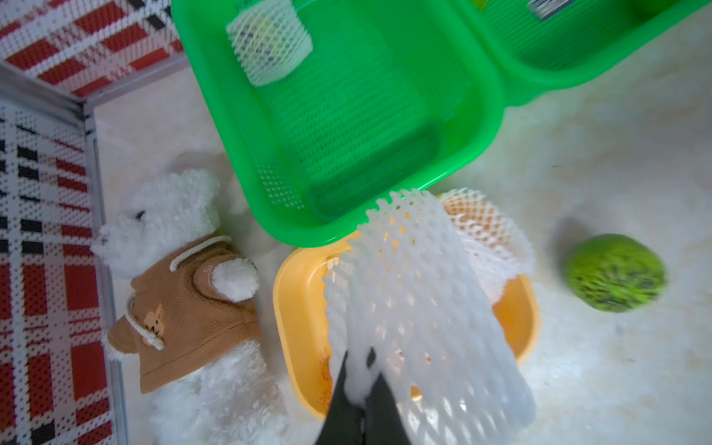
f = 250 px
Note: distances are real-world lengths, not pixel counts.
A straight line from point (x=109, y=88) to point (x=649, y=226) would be 810mm long.
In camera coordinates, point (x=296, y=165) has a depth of 353mm.
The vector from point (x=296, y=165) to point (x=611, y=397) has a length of 442mm.
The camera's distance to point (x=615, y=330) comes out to 272mm.
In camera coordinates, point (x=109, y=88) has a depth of 443mm.
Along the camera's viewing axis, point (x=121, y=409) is 381mm out.
